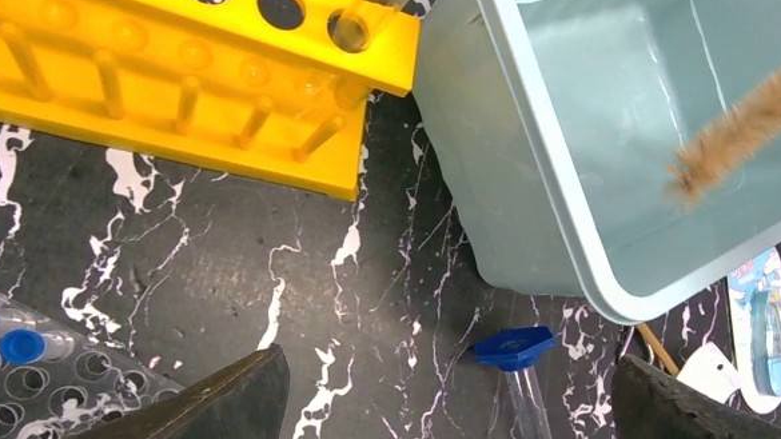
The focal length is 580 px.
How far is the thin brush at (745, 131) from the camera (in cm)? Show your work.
Real size ≈ 2.4 cm
Endpoints: (728, 109), (759, 149)
Apparent size = √((759 - 728)² + (149 - 109)²) = 51 px
Depth = focal length · real size / apparent size = 580 · 2.4 / 51 = 27.3 cm
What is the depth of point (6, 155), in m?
0.28
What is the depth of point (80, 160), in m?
0.30
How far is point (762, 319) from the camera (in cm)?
52.9
